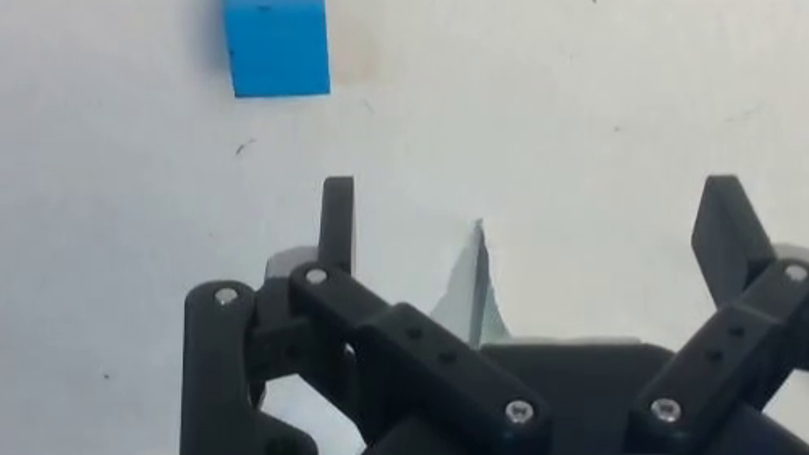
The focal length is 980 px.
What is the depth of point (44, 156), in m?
0.586
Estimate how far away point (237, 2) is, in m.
0.487
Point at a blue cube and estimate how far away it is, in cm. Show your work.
Location: (277, 31)
Endpoints: (225, 36), (325, 28)
Span in the image = sqrt((325 - 225)^2 + (36 - 28)^2) = 100 px
True span: about 5.0 cm
Distance = focal length * true span / span in the image = 980 * 5.0 / 100 = 49.0 cm
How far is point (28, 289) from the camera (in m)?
0.648
